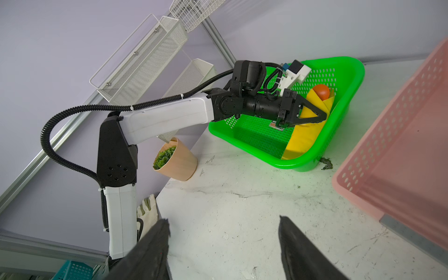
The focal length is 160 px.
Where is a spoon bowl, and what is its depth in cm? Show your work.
Position in the image: (321, 91)
Opposite edges: (317, 85), (328, 98)
Size in pixels = sqrt((328 - 317)^2 + (98 - 85)^2) = 17 px
True size: about 3.8 cm
Distance = focal length * true size / size in pixels = 160 * 3.8 / 17 = 35.8 cm
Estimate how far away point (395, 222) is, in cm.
17.3
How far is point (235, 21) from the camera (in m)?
0.604
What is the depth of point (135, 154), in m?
0.329
